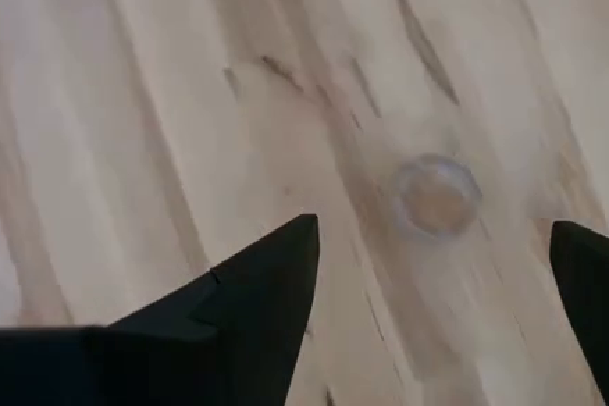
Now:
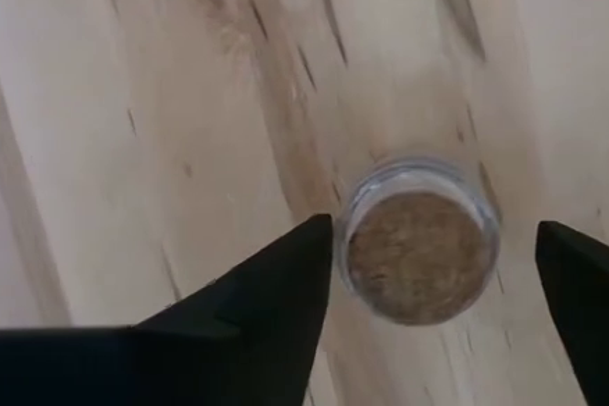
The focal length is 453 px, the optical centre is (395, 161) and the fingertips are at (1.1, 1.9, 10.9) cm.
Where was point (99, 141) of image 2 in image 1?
[230, 177]
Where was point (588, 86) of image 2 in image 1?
[520, 110]
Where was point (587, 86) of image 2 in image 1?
[519, 110]
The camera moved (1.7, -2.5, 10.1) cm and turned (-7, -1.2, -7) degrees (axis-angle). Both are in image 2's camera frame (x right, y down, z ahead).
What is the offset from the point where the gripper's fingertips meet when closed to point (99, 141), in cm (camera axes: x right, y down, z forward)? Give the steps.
Match in image 1: (230, 177)
Lens distortion: small
Without the rotation = (230, 177) rotated by (7, 1.2, 7) degrees = (242, 102)
Shift in x = 242 - 99 = 143 px
Pixels from centre = 242 - 395 = -153 px
Depth = (focal length · move right - pixels from centre · move ahead) / shift = (453 · 1.7 - (-153) · 10.1) / 143 = (770.1 - (-1545.3)) / 143 = 2315.4 / 143 = 16.2 cm
Right of the camera = (x - centre x) · depth / focal length = (99 - 395) · 16.2 / 453 = -10.6 cm
Down from the camera = (y - centre y) · depth / focal length = (141 - 161) · 16.2 / 453 = -0.7 cm
Offset = (right, down, depth) - fingertips = (-10.6, -0.7, 16.2) - (1.1, 1.9, 10.9) = (-11.7, -2.6, 5.3) cm
Between the fingers? no
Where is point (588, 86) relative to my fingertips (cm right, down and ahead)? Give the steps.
Match in image 1: (520, 110)
Lens distortion: small
Without the rotation = (520, 110) rotated by (7, 1.2, 7) degrees = (542, 69)
Shift in x = 542 - 588 = -46 px
Pixels from centre = 542 - 395 = 147 px
Depth = (focal length · move right - pixels from centre · move ahead) / shift = (453 · 1.7 - 147 · 10.1) / (-46) = (770.1 - 1484.7) / (-46) = -714.6 / (-46) = 15.5 cm
Right of the camera = (x - centre x) · depth / focal length = (588 - 395) · 15.5 / 453 = 6.6 cm
Down from the camera = (y - centre y) · depth / focal length = (86 - 161) · 15.5 / 453 = -2.6 cm
Offset = (right, down, depth) - fingertips = (6.6, -2.6, 15.5) - (1.1, 1.9, 10.9) = (5.5, -4.5, 4.6) cm
Between the fingers? no
